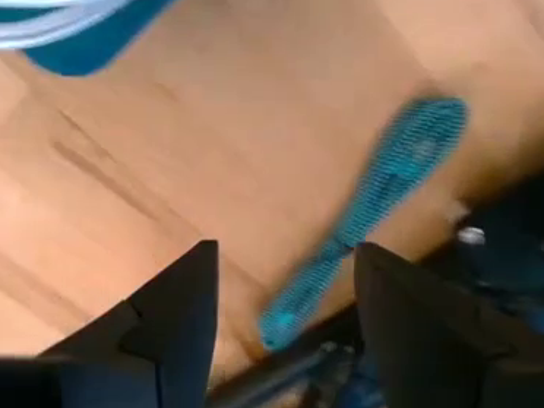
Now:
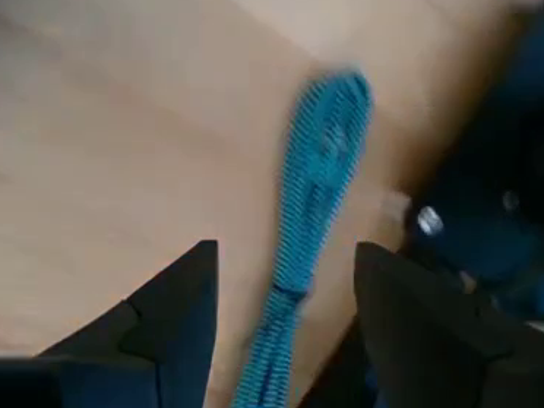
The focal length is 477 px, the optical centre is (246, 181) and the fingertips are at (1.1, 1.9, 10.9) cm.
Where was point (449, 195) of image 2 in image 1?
[498, 221]
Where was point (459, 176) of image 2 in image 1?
[514, 212]
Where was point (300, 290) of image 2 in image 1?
[351, 245]
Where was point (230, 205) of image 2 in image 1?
[321, 168]
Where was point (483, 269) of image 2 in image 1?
[501, 281]
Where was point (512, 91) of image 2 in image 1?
out of view
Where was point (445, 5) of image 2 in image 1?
out of view
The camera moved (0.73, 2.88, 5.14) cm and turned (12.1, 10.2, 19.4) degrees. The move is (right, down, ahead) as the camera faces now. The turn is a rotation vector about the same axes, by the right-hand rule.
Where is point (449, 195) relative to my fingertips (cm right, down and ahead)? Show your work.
In image 1: (498, 221)
Lens distortion: small
Without the rotation = (498, 221) rotated by (-12.1, -10.2, -19.4) degrees = (418, 248)
Parallax in y = 248 - 195 = 53 px
Pixels from centre = 248 - 181 = 67 px
Depth = (focal length * move down - pixels from centre * move ahead) / parallax = (477 * 2.88 - 67 * 5.14) / 53 = (1373.76 - 344.38) / 53 = 1029.38 / 53 = 19.4 cm
Right of the camera = (x - centre x) * depth / focal length = (449 - 246) * 19.4 / 477 = 8.3 cm
Down from the camera = (y - centre y) * depth / focal length = (195 - 181) * 19.4 / 477 = 0.6 cm
Offset = (right, down, depth) - fingertips = (8.3, 0.6, 19.4) - (1.1, 1.9, 10.9) = (7.2, -1.3, 8.5) cm
Would closing now pinch that exact spot? no
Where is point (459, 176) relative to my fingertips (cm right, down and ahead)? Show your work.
In image 1: (514, 212)
Lens distortion: small
Without the rotation = (514, 212) rotated by (-12.1, -10.2, -19.4) degrees = (428, 235)
Parallax in y = 235 - 176 = 59 px
Pixels from centre = 235 - 181 = 54 px
Depth = (focal length * move down - pixels from centre * move ahead) / parallax = (477 * 2.88 - 54 * 5.14) / 59 = (1373.76 - 277.56) / 59 = 1096.2 / 59 = 18.6 cm
Right of the camera = (x - centre x) * depth / focal length = (459 - 246) * 18.6 / 477 = 8.3 cm
Down from the camera = (y - centre y) * depth / focal length = (176 - 181) * 18.6 / 477 = -0.2 cm
Offset = (right, down, depth) - fingertips = (8.3, -0.2, 18.6) - (1.1, 1.9, 10.9) = (7.2, -2.1, 7.7) cm
Would closing now pinch that exact spot? no
